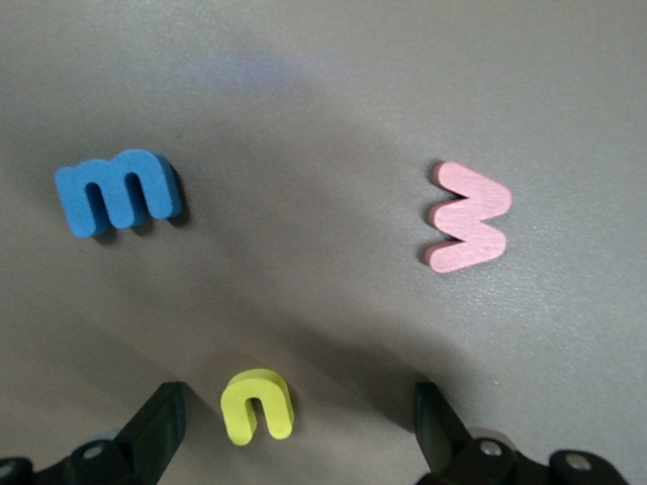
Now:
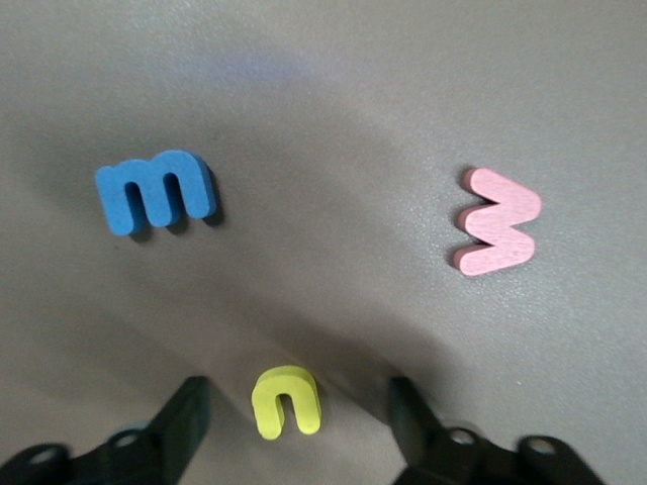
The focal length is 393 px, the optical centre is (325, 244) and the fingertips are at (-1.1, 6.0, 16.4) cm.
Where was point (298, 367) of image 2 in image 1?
[269, 370]
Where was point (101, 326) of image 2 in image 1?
[68, 332]
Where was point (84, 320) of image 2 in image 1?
[49, 326]
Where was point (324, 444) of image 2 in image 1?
[302, 448]
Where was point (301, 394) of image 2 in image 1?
[271, 397]
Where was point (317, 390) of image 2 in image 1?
[290, 393]
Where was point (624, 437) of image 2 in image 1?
[605, 436]
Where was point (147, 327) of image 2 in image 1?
[115, 332]
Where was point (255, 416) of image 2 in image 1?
[225, 422]
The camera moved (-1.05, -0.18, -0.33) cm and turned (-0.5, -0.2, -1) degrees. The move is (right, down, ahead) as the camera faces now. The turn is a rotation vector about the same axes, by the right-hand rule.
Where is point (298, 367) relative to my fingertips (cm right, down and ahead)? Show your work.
Match in image 1: (269, 370)
Lens distortion: small
Corrected for the turn = (269, 370) rotated by (0.5, 0.2, 1) degrees = (268, 365)
Parallax in x = 268 − 298 = -30 px
Pixels from centre = 268 − 325 = -57 px
Depth = (focal length × move right − pixels from centre × move ahead) ÷ parallax = (393 × (-1.05) − (-57) × (-0.33)) ÷ (-30) = (-412.65 − 18.81) ÷ (-30) = -431.46 ÷ (-30) = 14.4 cm
Right of the camera = (x − centre x) × depth ÷ focal length = (298 − 325) × 14.4 ÷ 393 = -1.0 cm
Down from the camera = (y − centre y) × depth ÷ focal length = (367 − 244) × 14.4 ÷ 393 = 4.5 cm
Offset = (right, down, depth) − fingertips = (-1.0, 4.5, 14.4) − (-1.1, 6.0, 16.4) = (0.1, -1.5, -2.0) cm
Between the fingers? maybe
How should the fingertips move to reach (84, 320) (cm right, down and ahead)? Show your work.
Match in image 1: (49, 326)
Lens distortion: small
Corrected for the turn = (49, 326) rotated by (0.5, 0.2, 1) degrees = (50, 317)
Parallax in x = 50 − 84 = -34 px
Pixels from centre = 50 − 325 = -275 px
Depth = (focal length × move right − pixels from centre × move ahead) ÷ parallax = (393 × (-1.05) − (-275) × (-0.33)) ÷ (-34) = (-412.65 − 90.75) ÷ (-34) = -503.4 ÷ (-34) = 14.8 cm
Right of the camera = (x − centre x) × depth ÷ focal length = (84 − 325) × 14.8 ÷ 393 = -9.1 cm
Down from the camera = (y − centre y) × depth ÷ focal length = (320 − 244) × 14.8 ÷ 393 = 2.9 cm
Offset = (right, down, depth) − fingertips = (-9.1, 2.9, 14.8) − (-1.1, 6.0, 16.4) = (-8.0, -3.1, -1.6) cm
Between the fingers? no
